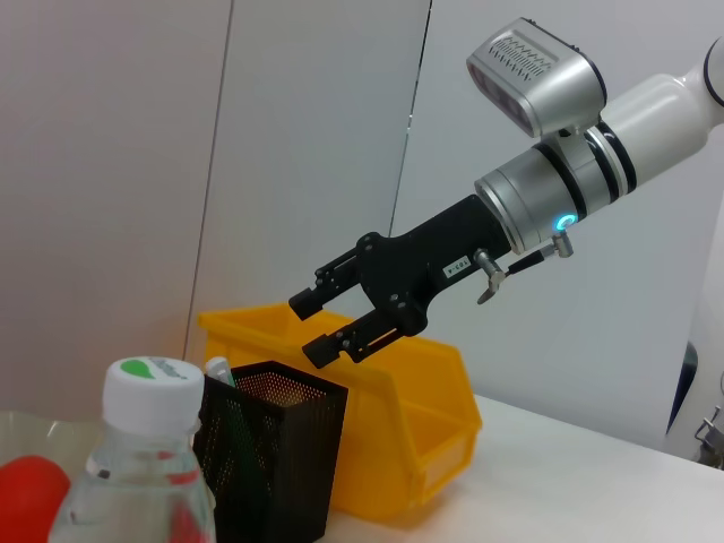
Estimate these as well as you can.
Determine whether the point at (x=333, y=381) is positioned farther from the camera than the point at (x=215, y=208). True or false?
False.
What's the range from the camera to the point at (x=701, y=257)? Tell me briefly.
Somewhere near 32.5 inches.
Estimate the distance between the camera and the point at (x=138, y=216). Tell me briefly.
Estimated at 21.2 inches.
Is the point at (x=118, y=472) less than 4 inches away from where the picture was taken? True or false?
False.
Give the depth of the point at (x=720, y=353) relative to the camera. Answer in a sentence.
The point at (x=720, y=353) sits about 84.2 inches away.
